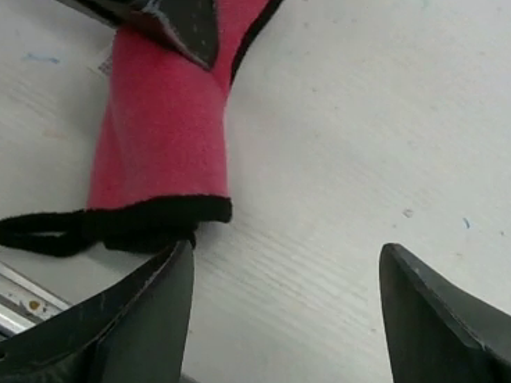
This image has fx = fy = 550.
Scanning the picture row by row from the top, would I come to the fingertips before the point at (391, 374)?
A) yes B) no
A) yes
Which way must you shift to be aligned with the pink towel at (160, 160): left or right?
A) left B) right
A) left
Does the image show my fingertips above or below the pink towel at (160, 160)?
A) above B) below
B) below
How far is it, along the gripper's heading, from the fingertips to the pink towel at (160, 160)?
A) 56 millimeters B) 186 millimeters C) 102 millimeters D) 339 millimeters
A) 56 millimeters
